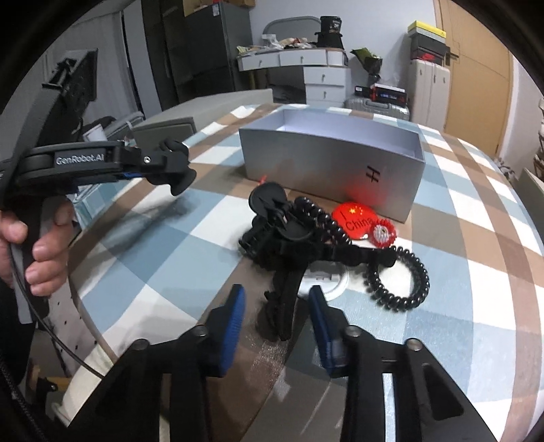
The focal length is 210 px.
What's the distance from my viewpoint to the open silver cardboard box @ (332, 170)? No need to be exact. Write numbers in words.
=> Eighteen centimetres
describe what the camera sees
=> A fisheye view of a room where a pile of mostly black items with some red ones sits in front of an open gray box on a checked table, with a black handheld tool reaching in from the left, blue-and-black gripper fingers at the bottom, and office furniture behind.
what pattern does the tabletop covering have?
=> It has a large check pattern of brown, white and bluish-gray bands.
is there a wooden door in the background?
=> Yes, at the back right.
